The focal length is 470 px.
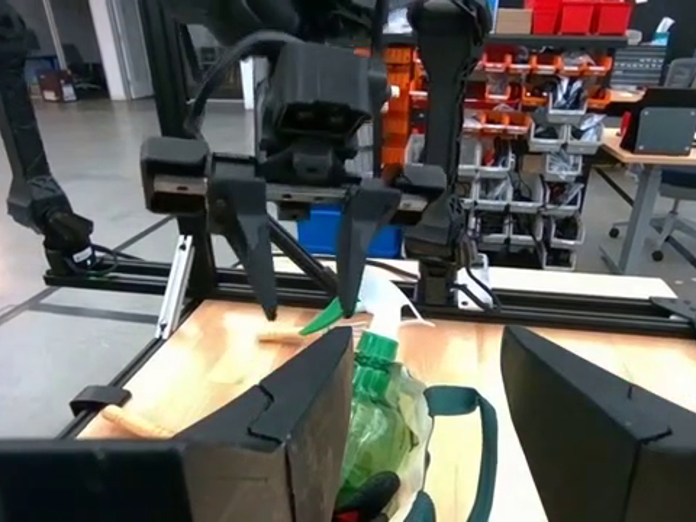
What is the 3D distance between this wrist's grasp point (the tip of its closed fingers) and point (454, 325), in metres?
0.575

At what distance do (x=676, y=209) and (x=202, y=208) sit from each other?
352.7cm

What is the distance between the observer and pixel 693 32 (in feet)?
13.268

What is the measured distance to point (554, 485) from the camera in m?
0.077

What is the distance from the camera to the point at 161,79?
61.0cm

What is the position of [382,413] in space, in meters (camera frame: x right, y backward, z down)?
(0.023, -0.313, 0.103)

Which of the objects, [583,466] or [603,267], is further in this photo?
[603,267]

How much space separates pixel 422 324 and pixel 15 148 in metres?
0.628

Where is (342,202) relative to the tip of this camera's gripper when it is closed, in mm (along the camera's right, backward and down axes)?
(-21, -193, -57)

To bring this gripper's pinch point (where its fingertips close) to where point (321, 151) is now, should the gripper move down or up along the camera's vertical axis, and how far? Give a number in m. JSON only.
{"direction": "up", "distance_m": 0.083}

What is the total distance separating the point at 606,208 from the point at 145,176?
3.974 metres

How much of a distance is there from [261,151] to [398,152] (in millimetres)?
2502

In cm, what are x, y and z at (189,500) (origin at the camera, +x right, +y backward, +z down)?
(-1.2, -3.7, 1.9)

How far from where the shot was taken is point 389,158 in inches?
107.50

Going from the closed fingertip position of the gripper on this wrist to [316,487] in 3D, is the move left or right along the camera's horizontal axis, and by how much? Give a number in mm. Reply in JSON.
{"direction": "left", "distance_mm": 23}

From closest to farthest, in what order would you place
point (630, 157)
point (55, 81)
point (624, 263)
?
point (630, 157) → point (624, 263) → point (55, 81)

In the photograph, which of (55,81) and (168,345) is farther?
(55,81)

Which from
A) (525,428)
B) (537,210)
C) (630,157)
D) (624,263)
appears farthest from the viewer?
(624,263)

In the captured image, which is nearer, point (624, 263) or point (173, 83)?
point (173, 83)

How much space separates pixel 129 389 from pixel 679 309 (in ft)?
2.426

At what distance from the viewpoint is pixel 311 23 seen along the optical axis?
0.332m

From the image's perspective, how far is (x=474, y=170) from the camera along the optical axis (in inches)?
86.11

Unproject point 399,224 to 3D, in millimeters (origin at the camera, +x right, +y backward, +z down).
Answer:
(38, -343, -27)

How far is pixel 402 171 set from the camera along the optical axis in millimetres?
295

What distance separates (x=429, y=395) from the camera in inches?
13.24

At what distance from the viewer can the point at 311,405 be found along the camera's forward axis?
68 mm

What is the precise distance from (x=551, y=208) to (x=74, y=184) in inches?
147.86
